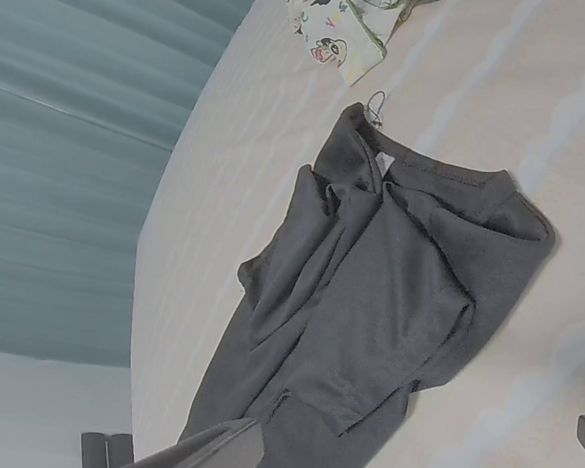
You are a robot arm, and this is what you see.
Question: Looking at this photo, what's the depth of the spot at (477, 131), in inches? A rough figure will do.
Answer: 7 in

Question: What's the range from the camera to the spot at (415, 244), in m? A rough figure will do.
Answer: 0.18 m

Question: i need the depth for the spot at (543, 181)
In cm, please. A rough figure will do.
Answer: 13 cm

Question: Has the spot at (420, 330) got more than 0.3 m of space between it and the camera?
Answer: No

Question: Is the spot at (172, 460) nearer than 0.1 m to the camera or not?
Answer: Yes

